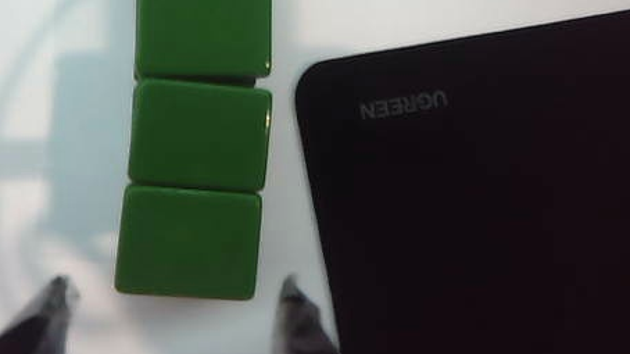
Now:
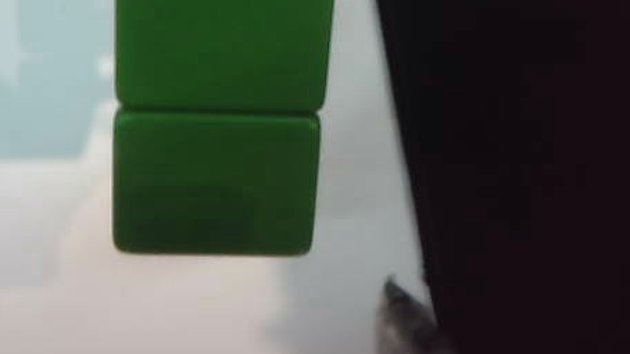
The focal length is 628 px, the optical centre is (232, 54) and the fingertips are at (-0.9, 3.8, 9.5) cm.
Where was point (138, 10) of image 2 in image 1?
[149, 118]
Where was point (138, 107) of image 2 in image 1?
[142, 182]
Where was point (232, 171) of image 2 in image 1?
[202, 232]
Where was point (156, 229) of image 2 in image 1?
[147, 275]
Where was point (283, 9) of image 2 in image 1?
[240, 120]
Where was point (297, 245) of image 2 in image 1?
[244, 292]
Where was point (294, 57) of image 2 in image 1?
[245, 153]
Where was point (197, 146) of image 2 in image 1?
[179, 212]
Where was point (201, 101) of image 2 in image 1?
[184, 180]
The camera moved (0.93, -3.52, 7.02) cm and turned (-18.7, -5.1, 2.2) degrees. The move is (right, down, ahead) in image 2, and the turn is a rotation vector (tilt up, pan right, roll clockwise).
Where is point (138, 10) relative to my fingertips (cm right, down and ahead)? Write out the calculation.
Match in image 1: (149, 118)
Lens distortion: small
With the camera's turn undone = (149, 118) rotated by (18.7, 5.1, -2.2) degrees = (203, -87)
Shift in y = -87 − 10 = -97 px
Pixels from centre = -87 − 54 = -141 px
Depth = (focal length × move down − pixels from centre × move ahead) ÷ shift = (628 × (-3.52) − (-141) × 7.02) ÷ (-97) = (-2210.56 − (-989.82)) ÷ (-97) = -1220.74 ÷ (-97) = 12.6 cm
Right of the camera = (x − centre x) × depth ÷ focal length = (138 − 232) × 12.6 ÷ 628 = -1.9 cm
Down from the camera = (y − centre y) × depth ÷ focal length = (10 − 54) × 12.6 ÷ 628 = -0.9 cm
Offset = (right, down, depth) − fingertips = (-1.9, -0.9, 12.6) − (-0.9, 3.8, 9.5) = (-1.0, -4.7, 3.1) cm
Between the fingers? no
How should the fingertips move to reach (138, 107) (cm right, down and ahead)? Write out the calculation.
Match in image 1: (142, 182)
Lens distortion: small
With the camera's turn undone = (142, 182) rotated by (18.7, 5.1, -2.2) degrees = (201, -23)
Shift in y = -23 − 107 = -130 px
Pixels from centre = -23 − 54 = -77 px
Depth = (focal length × move down − pixels from centre × move ahead) ÷ shift = (628 × (-3.52) − (-77) × 7.02) ÷ (-130) = (-2210.56 − (-540.54)) ÷ (-130) = -1670.02 ÷ (-130) = 12.8 cm
Right of the camera = (x − centre x) × depth ÷ focal length = (138 − 232) × 12.8 ÷ 628 = -1.9 cm
Down from the camera = (y − centre y) × depth ÷ focal length = (107 − 54) × 12.8 ÷ 628 = 1.1 cm
Offset = (right, down, depth) − fingertips = (-1.9, 1.1, 12.8) − (-0.9, 3.8, 9.5) = (-1.0, -2.7, 3.3) cm
Between the fingers? no
